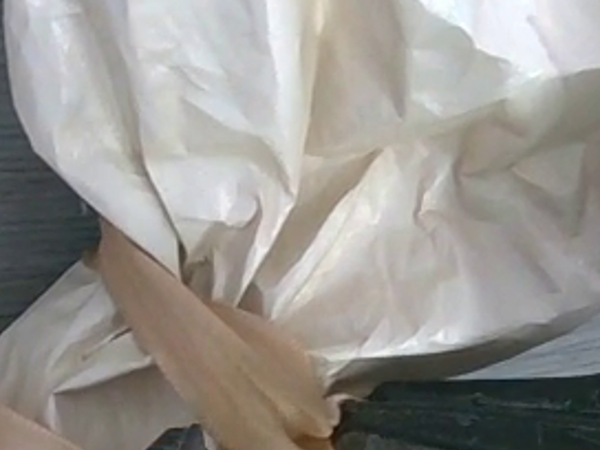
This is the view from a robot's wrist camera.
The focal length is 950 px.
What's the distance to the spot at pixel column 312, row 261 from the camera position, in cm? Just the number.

15.3

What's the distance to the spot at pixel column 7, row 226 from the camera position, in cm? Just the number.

18.0

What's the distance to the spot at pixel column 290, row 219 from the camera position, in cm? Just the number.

15.3

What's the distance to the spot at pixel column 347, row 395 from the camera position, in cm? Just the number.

16.2

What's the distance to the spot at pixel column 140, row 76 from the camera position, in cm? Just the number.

13.6

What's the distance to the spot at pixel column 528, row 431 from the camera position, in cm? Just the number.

14.4

